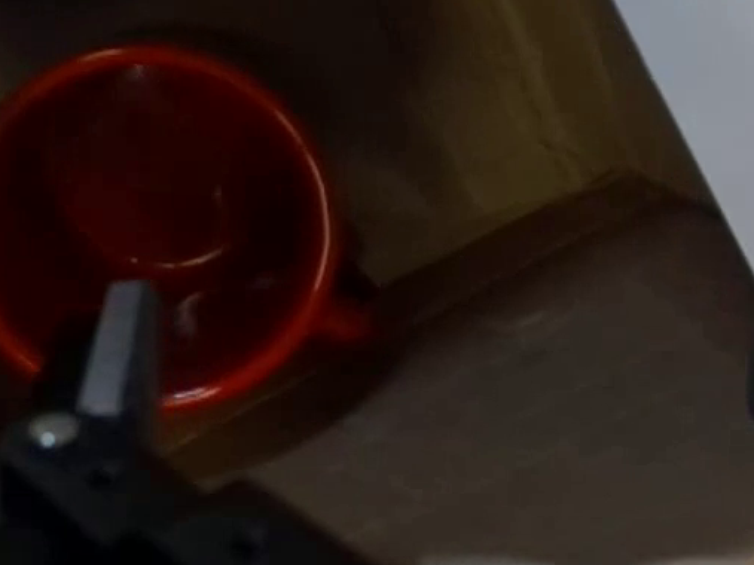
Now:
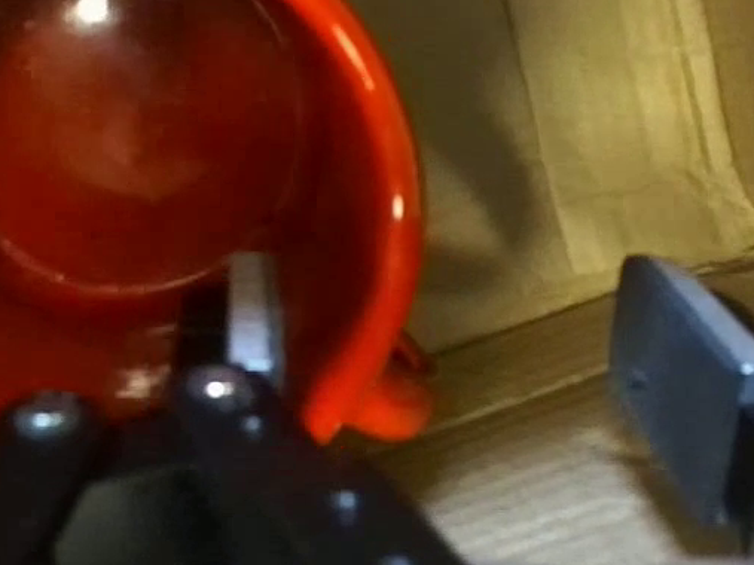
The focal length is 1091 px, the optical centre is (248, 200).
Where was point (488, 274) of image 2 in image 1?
[424, 226]
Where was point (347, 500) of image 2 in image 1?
on the gripper
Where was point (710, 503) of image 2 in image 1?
on the gripper
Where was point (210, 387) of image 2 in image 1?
on the gripper
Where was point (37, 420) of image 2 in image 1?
on the gripper
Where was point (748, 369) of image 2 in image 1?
on the gripper
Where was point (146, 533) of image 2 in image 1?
on the gripper
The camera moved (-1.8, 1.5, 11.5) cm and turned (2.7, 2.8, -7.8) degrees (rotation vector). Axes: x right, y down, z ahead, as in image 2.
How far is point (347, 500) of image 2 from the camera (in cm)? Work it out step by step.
Match in image 1: it moves with the camera, so can't triangulate
Estimated depth ≈ 9.7 cm
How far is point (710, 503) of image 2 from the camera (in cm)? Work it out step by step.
Match in image 1: it moves with the camera, so can't triangulate
Estimated depth ≈ 14.0 cm
